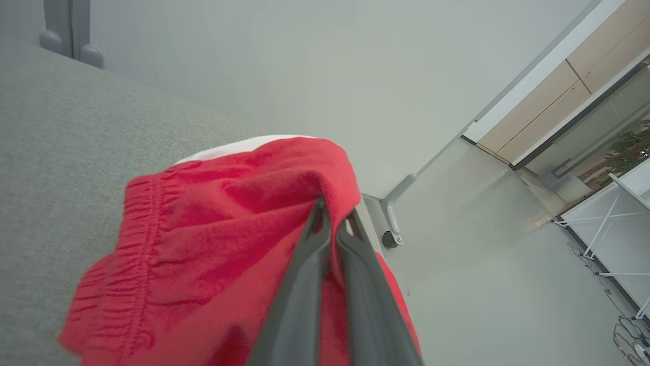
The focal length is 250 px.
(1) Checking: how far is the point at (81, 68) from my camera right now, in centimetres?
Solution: roughly 27.3 cm
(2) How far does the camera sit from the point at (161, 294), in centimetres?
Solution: roughly 9.9 cm
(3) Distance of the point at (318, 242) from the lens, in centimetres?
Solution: roughly 7.7 cm
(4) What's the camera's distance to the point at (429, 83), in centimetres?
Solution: roughly 67.8 cm
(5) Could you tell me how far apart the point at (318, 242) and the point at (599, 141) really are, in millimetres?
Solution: roughly 4812 mm
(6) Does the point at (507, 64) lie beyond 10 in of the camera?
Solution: yes
